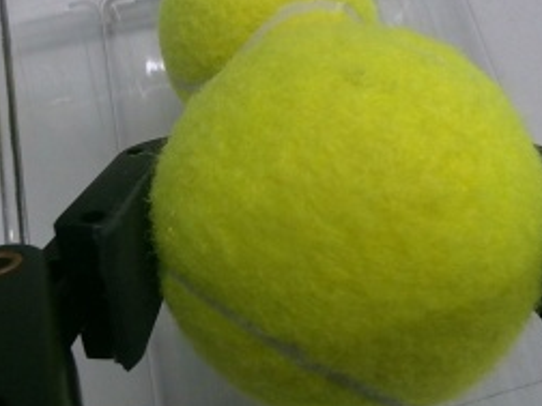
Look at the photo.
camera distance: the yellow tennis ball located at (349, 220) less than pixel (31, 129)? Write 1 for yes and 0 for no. 1
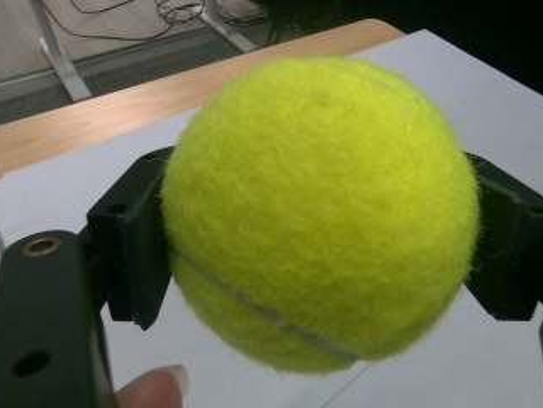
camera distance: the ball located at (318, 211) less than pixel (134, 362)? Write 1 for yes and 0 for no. 1
